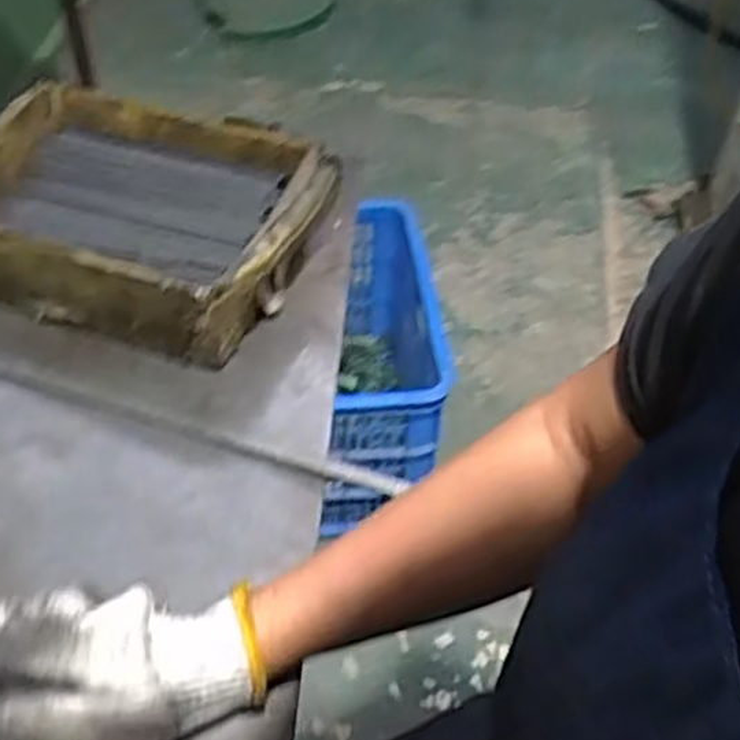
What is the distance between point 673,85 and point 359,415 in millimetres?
1372

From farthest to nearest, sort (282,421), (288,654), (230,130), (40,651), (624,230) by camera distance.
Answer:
(624,230), (230,130), (282,421), (288,654), (40,651)

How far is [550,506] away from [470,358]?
3.869ft

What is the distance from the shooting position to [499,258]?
1771 millimetres

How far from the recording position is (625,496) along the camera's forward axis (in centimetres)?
33.0

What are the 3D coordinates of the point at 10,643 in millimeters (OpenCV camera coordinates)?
(-159, 121, 402)

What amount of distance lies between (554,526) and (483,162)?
5.182ft

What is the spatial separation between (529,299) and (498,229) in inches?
8.23

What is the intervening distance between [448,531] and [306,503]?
116 mm

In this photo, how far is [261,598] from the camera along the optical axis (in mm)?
447

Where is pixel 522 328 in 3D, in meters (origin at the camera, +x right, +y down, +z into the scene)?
(0.266, -0.074, 1.646)

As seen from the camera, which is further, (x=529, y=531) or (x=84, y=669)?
(x=529, y=531)

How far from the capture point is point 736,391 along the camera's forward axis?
0.295 m

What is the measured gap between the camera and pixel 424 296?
58.71 inches

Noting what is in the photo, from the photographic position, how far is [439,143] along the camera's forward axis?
1986mm

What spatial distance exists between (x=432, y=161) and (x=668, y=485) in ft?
5.597

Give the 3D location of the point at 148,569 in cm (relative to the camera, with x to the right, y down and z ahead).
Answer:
(-12.2, 11.0, 50.6)

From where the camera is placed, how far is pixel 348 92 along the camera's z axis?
2101 mm

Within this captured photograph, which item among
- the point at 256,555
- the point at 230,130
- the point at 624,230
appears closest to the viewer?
the point at 256,555

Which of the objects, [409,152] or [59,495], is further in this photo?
[409,152]

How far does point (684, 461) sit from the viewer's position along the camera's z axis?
311 millimetres

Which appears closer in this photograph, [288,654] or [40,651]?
[40,651]

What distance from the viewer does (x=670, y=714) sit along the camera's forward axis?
0.863ft
